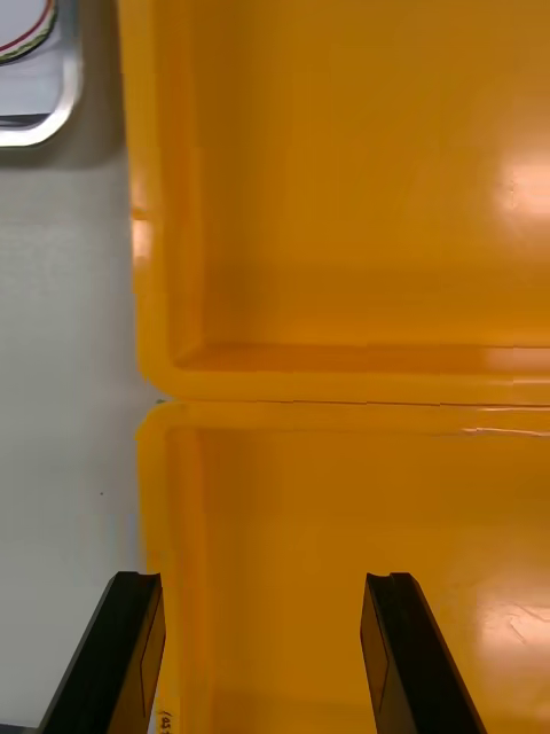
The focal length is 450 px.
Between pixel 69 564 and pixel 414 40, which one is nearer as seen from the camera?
pixel 414 40

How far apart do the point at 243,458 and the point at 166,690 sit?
0.14m

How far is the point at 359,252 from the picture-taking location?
27.3cm

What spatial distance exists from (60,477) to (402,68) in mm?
341

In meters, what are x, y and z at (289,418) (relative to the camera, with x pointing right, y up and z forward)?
(0.012, -0.026, 0.230)

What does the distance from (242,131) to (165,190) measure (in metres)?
0.07

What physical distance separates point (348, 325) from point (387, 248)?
51 millimetres

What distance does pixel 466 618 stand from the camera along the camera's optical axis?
309 mm

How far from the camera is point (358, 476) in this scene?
299 mm

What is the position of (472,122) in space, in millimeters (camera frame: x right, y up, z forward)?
(117, 138, 252)

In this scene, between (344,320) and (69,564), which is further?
(69,564)

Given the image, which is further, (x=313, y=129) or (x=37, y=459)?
(x=37, y=459)

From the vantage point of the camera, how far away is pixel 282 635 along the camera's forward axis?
328 mm

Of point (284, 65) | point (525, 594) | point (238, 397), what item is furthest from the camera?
point (525, 594)

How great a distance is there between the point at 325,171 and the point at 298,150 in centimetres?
2.0

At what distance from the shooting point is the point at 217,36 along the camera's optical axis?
10.19 inches

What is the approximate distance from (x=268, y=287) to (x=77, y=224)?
130 millimetres

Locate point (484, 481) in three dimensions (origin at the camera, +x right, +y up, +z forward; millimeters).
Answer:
(141, -74, 290)

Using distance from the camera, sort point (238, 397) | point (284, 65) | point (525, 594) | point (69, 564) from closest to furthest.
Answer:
point (238, 397) < point (284, 65) < point (525, 594) < point (69, 564)

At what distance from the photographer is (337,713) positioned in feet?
1.10

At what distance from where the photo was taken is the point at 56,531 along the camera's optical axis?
1.089 feet

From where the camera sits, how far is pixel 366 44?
0.824ft

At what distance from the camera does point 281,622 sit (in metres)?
0.33
